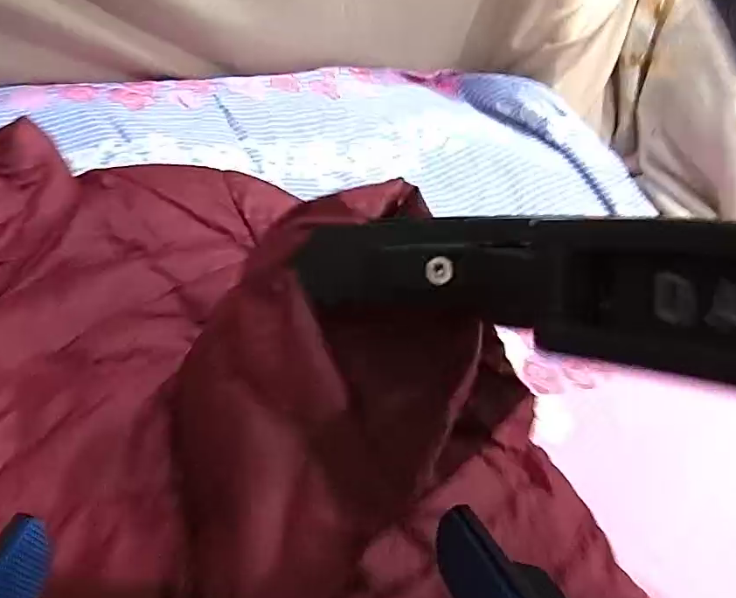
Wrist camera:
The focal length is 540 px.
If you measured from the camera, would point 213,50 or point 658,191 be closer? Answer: It's point 213,50.
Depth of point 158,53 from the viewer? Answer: It's 36.6 cm away.
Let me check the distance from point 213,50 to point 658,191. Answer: My estimate is 52.1 cm.
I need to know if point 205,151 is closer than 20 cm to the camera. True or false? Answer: false
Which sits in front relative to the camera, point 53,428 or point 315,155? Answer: Point 53,428 is closer.
